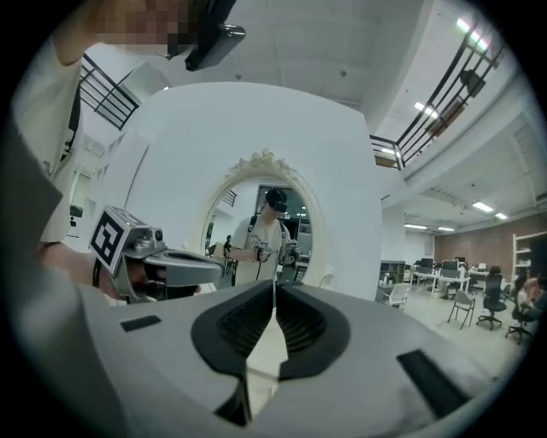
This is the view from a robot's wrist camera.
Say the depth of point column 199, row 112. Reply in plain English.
Roughly 30.0 inches.
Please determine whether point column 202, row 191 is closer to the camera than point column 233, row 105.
Yes.
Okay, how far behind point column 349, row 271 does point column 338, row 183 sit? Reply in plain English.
Approximately 2.7 inches.
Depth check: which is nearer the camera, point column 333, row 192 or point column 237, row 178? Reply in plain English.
Point column 333, row 192 is closer to the camera.
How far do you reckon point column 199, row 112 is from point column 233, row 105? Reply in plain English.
12.7 inches
